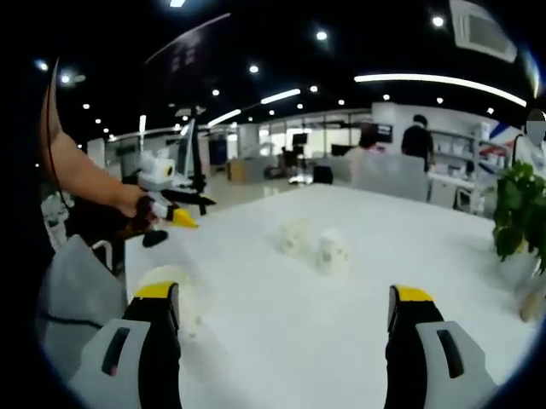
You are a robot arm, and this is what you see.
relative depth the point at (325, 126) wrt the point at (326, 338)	532.2 cm
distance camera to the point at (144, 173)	28.5 cm
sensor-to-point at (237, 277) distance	35.1 cm
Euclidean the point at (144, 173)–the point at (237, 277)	29.3 cm
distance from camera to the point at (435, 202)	191.6 cm
